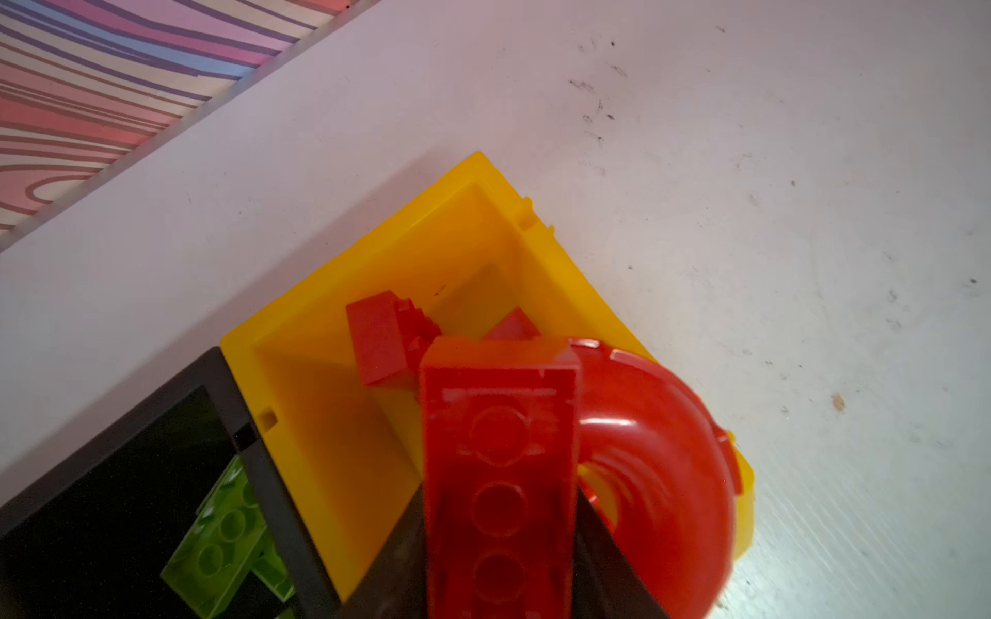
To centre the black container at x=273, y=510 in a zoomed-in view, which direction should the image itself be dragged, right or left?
right

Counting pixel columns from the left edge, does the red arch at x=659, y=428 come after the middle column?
yes

